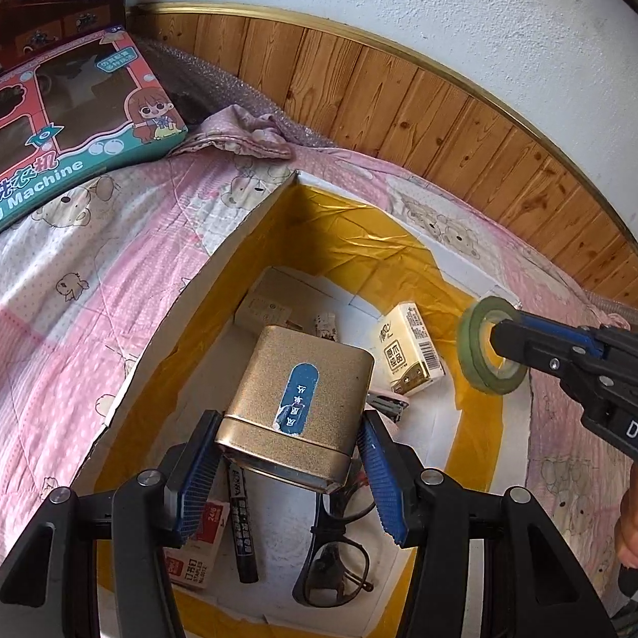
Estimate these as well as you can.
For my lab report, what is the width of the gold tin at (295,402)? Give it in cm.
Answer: Close to 4.4 centimetres.
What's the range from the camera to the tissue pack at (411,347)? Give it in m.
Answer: 0.257 metres from the camera.
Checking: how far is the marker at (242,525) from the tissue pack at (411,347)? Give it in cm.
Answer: Estimated: 19.7 centimetres.
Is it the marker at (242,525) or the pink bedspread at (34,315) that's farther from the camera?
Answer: The pink bedspread, I'd say.
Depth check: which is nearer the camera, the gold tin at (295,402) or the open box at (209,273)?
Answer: The gold tin.
